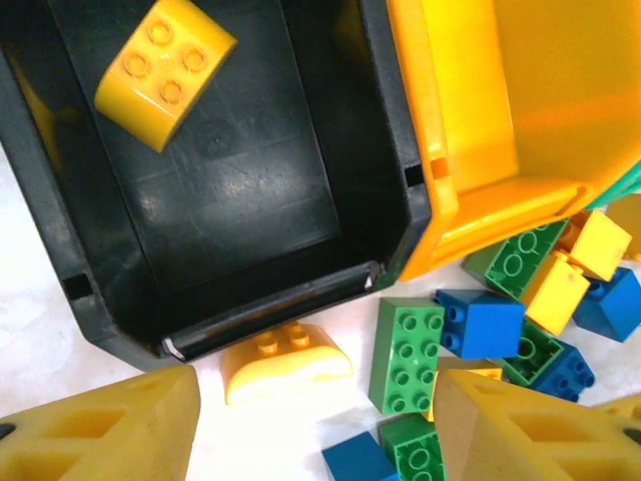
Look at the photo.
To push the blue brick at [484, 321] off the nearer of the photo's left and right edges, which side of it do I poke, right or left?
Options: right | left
left
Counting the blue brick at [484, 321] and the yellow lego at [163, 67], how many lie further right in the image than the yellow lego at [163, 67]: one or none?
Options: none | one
one
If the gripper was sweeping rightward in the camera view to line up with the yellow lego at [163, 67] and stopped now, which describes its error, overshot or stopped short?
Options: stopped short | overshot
overshot
